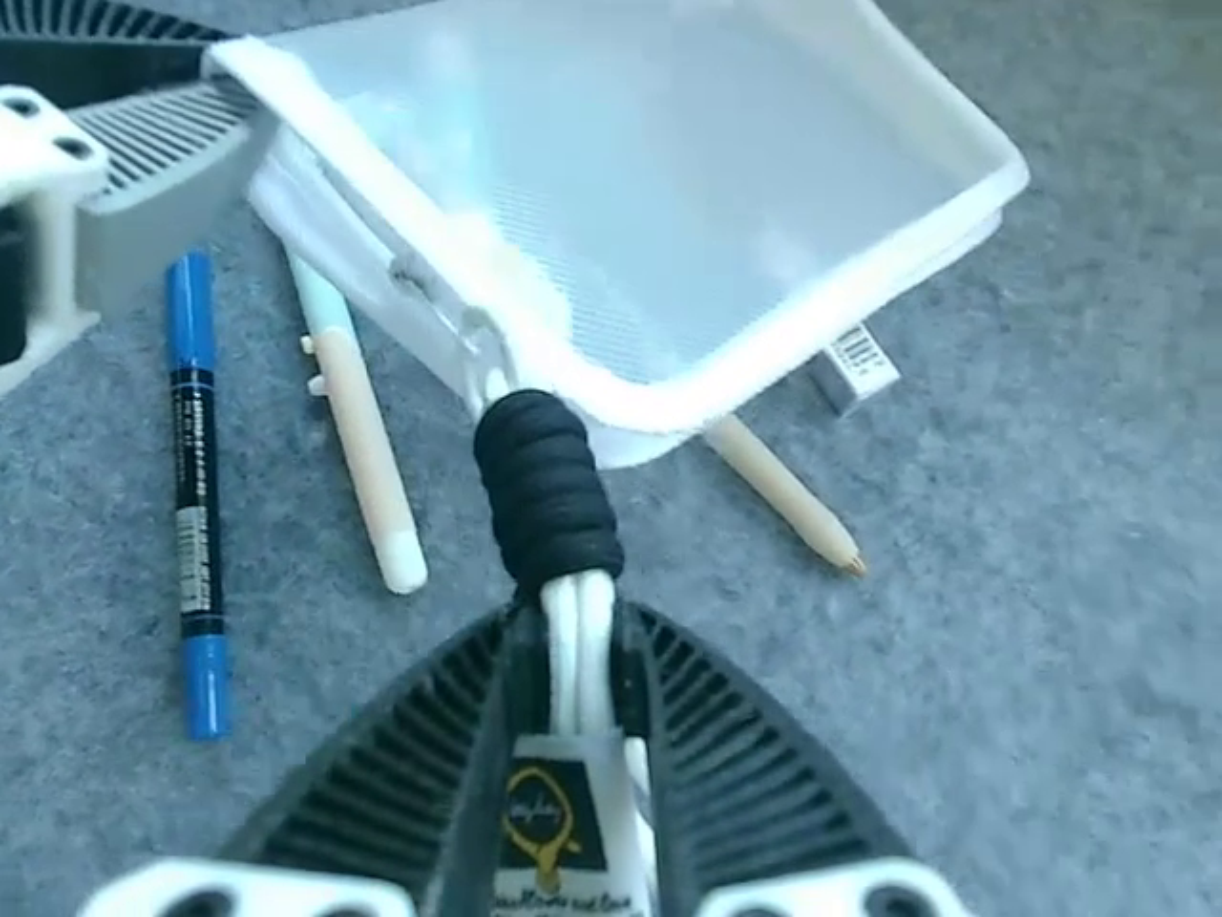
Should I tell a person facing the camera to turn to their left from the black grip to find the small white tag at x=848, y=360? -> yes
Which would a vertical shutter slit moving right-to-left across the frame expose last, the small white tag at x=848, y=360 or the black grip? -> the black grip
